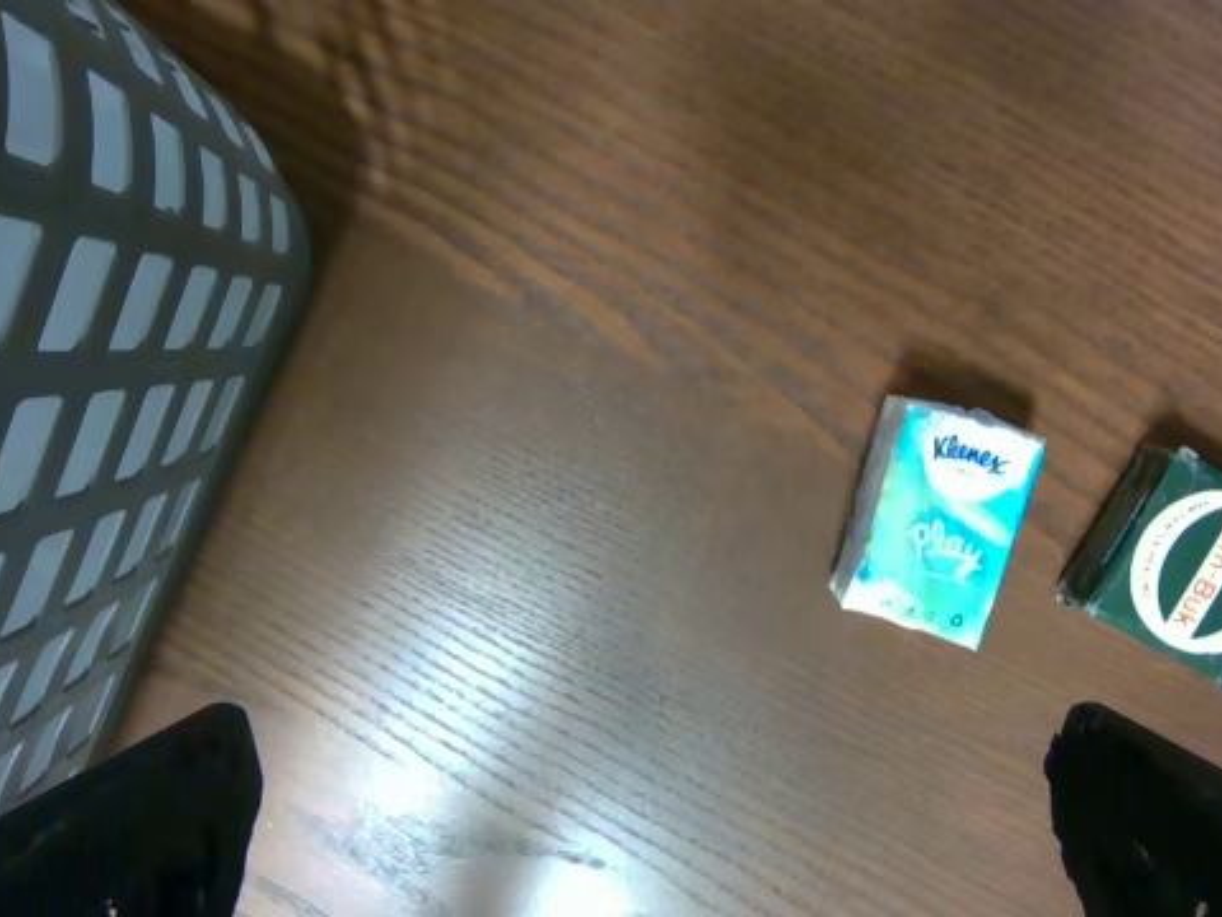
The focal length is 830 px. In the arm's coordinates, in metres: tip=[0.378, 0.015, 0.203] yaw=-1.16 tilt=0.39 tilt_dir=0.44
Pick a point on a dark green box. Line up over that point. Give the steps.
Dark green box: at (1195, 559)
Where the gripper would land: (648, 510)
Offset right in the image ≈ 0.185 m
Offset up in the image ≈ -0.009 m
Image right, in the arm's axes = (cos(yaw), sin(yaw)) = (cos(-1.16), sin(-1.16)) = (0.399, -0.917)
Image up, in the arm's axes = (-sin(yaw), cos(yaw)) = (0.917, 0.399)
Move = offset right * image right + offset up * image up = 0.185 * (0.399, -0.917) + (-0.009) * (0.917, 0.399) = (0.066, -0.173) m
Target = tip + move = (0.378, 0.015) + (0.066, -0.173) = (0.444, -0.158) m
Length of the move = sqrt(0.066^2 + (-0.173)^2) = 0.185 m
Lined up to begin with (within 0.02 m)? 0.185 >= 0.02, so no
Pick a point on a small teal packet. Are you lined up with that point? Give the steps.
Small teal packet: at (953, 462)
Where the gripper would land: (648, 510)
Offset right in the image ≈ 0.100 m
Offset up in the image ≈ 0.023 m
Image right, in the arm's axes = (cos(yaw), sin(yaw)) = (cos(-1.16), sin(-1.16)) = (0.399, -0.917)
Image up, in the arm's axes = (-sin(yaw), cos(yaw)) = (0.917, 0.399)
Move = offset right * image right + offset up * image up = 0.100 * (0.399, -0.917) + 0.023 * (0.917, 0.399) = (0.061, -0.083) m
Target = tip + move = (0.378, 0.015) + (0.061, -0.083) = (0.439, -0.068) m
Length of the move = sqrt(0.061^2 + (-0.083)^2) = 0.103 m
Lined up (within 0.02 m)? 0.103 >= 0.02, so no
